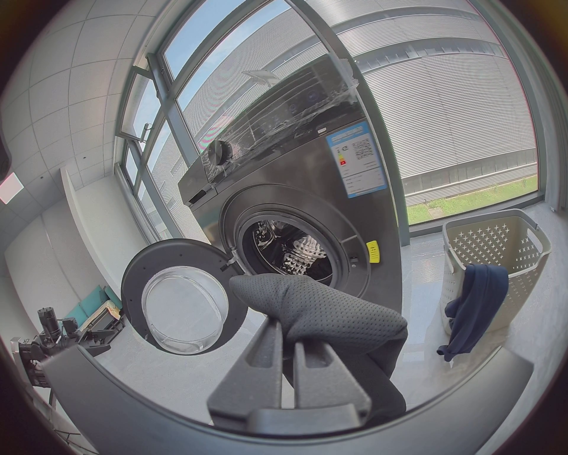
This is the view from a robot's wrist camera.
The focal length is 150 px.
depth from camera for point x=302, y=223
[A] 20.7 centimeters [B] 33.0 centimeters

[B] 33.0 centimeters

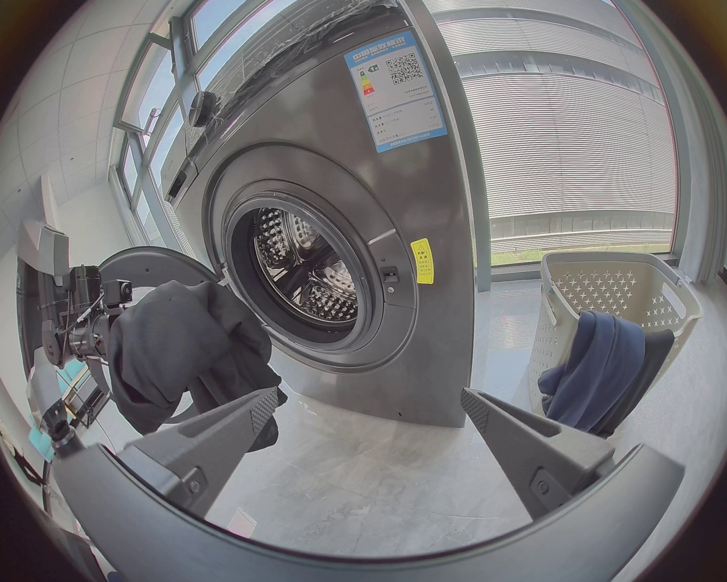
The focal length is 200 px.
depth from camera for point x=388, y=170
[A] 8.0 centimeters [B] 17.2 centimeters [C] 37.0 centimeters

[B] 17.2 centimeters

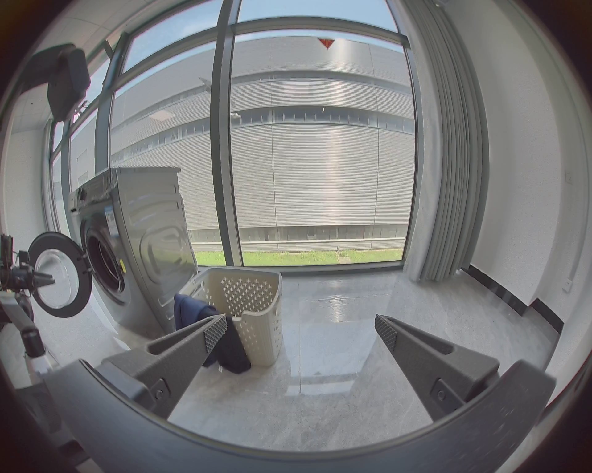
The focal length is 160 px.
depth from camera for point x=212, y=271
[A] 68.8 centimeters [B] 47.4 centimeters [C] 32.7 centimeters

[A] 68.8 centimeters

